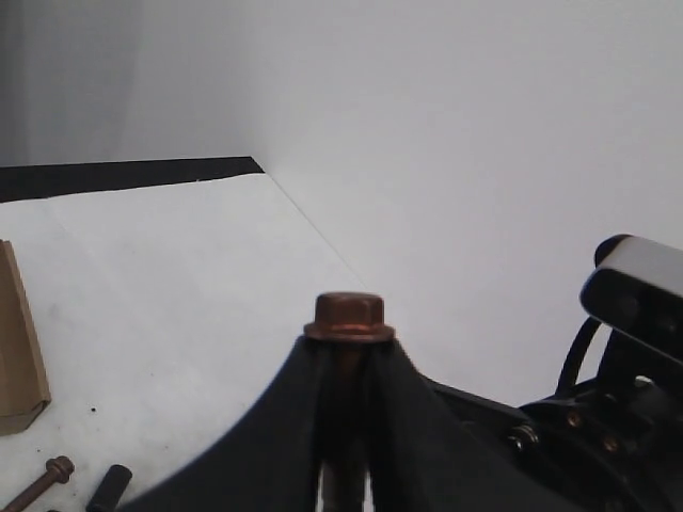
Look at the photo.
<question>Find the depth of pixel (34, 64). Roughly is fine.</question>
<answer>approximately 109cm</answer>
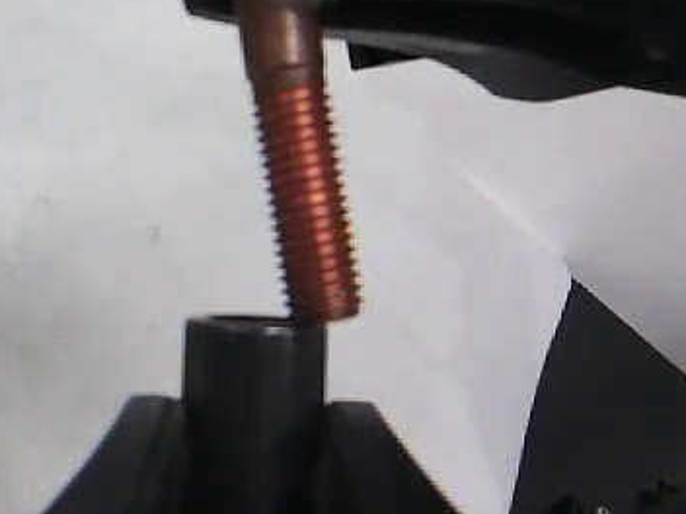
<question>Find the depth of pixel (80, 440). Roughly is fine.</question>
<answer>approximately 40cm</answer>
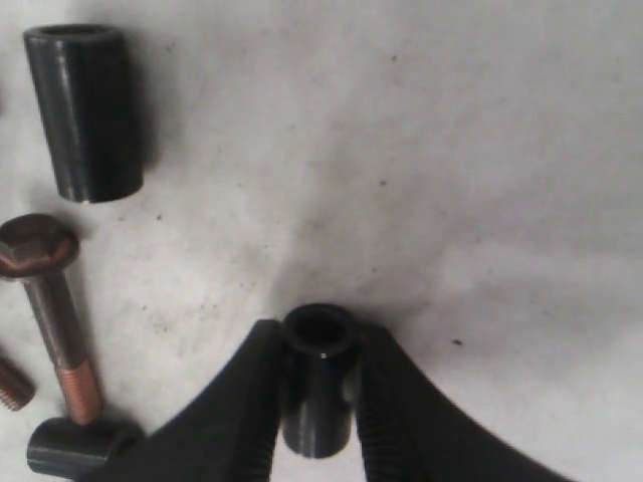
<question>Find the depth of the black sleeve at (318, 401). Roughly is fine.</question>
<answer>approximately 11cm</answer>
